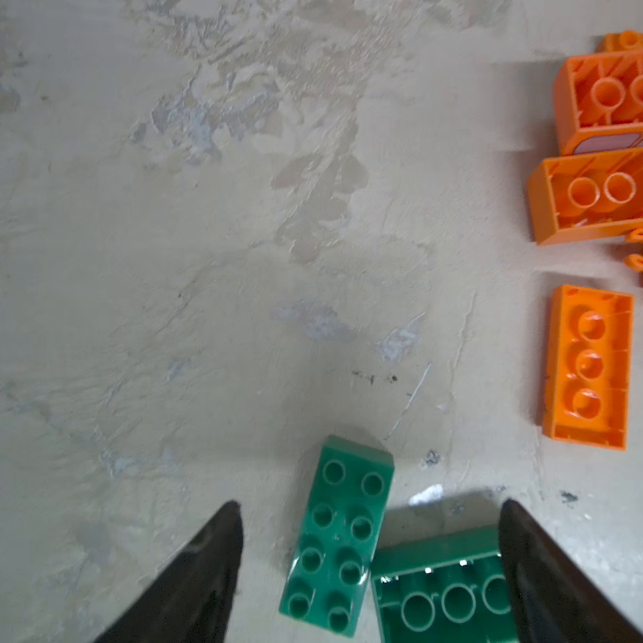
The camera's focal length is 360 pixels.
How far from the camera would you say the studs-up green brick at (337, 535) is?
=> 146 mm
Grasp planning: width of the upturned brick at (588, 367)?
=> 35 mm
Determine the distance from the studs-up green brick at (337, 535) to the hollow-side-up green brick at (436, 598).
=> 45 mm
